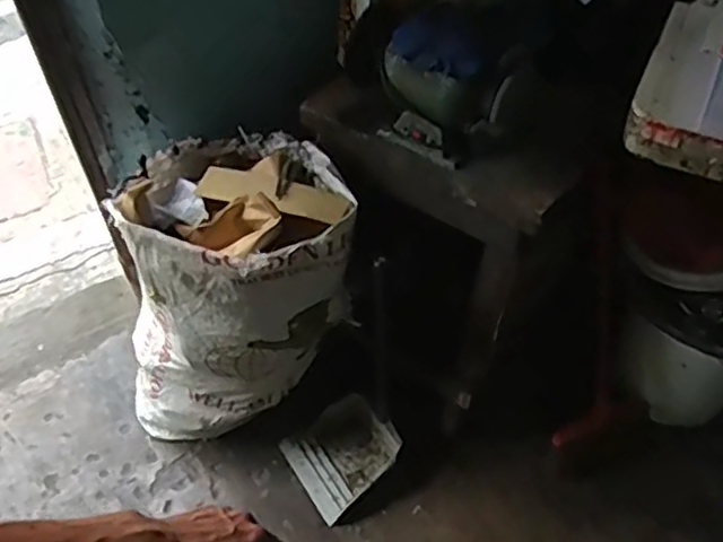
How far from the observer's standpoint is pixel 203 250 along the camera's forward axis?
122.2 centimetres

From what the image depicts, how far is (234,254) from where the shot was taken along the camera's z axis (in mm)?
1225

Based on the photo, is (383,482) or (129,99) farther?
(383,482)

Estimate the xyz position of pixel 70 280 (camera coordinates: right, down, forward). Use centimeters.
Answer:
(-104.8, 3.5, 264.4)

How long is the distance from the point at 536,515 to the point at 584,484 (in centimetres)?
12.4

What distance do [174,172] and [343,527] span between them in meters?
0.816

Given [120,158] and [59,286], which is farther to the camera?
[59,286]

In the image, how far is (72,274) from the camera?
2.662m

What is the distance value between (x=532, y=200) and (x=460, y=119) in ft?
0.588

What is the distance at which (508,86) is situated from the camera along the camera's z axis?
3.633 feet

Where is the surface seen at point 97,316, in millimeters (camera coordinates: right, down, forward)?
(-819, 142, 2278)

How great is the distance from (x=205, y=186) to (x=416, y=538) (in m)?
0.840

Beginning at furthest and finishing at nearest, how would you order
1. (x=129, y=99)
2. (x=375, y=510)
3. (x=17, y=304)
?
1. (x=17, y=304)
2. (x=375, y=510)
3. (x=129, y=99)

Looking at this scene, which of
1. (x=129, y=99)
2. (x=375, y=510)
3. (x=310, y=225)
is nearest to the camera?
(x=310, y=225)

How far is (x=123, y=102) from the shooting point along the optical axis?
1.368 meters

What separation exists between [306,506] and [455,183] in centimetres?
79.4

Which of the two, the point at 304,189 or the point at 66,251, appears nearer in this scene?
the point at 304,189

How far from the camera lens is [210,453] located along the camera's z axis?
1.685 m

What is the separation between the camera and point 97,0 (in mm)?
1205

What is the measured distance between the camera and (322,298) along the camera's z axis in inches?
52.69

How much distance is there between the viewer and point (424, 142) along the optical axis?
124.8cm

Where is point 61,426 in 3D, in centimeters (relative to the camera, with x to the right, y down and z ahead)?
(-72.3, 37.4, 177.0)

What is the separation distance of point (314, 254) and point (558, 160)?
1.400ft
